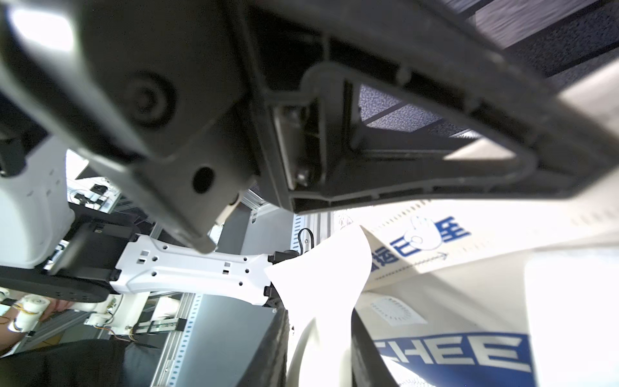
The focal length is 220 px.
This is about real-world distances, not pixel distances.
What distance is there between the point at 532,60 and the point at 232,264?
588 mm

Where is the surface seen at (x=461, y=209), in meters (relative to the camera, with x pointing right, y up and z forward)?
(0.050, -0.004, 0.072)

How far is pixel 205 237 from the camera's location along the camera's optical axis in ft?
0.22

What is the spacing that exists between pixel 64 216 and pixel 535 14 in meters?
0.67

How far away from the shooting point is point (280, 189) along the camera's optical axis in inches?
2.98

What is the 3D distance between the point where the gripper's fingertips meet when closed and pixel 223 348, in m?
0.56

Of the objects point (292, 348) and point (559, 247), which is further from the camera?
point (292, 348)

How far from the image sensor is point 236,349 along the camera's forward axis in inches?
19.61

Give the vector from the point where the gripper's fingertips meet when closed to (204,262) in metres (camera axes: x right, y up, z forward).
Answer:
(-0.152, -0.038, 0.209)

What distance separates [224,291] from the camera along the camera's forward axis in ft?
1.01

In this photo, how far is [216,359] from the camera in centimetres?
51.6

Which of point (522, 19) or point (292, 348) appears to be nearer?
point (292, 348)

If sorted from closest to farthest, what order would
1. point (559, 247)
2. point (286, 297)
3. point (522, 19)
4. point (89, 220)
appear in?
1. point (559, 247)
2. point (286, 297)
3. point (89, 220)
4. point (522, 19)

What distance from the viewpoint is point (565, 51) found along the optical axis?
1.174 ft

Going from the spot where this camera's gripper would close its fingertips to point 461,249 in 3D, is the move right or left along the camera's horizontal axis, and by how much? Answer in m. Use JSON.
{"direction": "right", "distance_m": 0.055}

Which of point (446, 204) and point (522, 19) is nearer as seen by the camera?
point (446, 204)

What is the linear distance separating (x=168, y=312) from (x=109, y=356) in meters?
0.21

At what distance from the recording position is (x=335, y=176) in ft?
0.25

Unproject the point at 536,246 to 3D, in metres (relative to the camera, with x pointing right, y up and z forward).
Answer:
(0.068, -0.015, 0.066)

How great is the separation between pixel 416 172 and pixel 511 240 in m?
0.04

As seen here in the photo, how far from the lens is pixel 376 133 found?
0.08m

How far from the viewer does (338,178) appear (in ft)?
0.25

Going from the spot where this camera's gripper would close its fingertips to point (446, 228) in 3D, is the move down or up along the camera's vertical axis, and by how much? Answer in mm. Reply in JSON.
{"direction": "up", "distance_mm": 39}

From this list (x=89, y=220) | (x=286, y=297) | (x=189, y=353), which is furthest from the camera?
(x=189, y=353)

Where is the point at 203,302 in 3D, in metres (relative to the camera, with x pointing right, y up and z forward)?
(-0.329, -0.300, 0.650)

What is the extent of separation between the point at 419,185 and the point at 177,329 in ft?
2.63

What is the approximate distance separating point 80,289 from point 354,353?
1.089 ft
